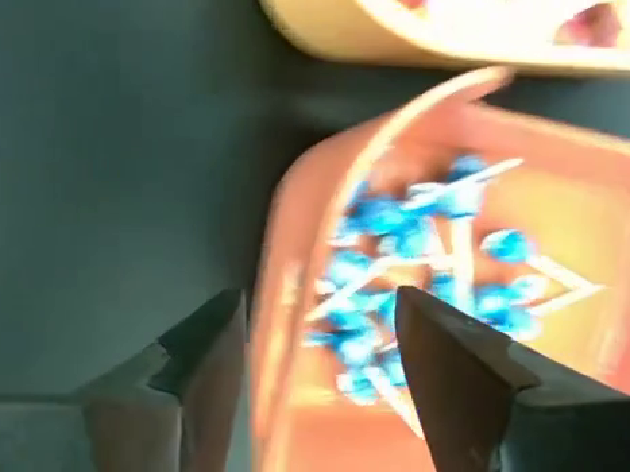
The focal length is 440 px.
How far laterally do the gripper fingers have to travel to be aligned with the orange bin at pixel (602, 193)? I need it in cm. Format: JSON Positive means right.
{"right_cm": 18.1}
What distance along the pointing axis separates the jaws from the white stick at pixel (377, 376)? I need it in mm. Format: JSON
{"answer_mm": 110}
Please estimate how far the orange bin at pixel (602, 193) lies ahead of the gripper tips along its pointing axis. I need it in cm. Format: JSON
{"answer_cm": 15.1}
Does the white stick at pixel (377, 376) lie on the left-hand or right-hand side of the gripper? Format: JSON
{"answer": "right"}
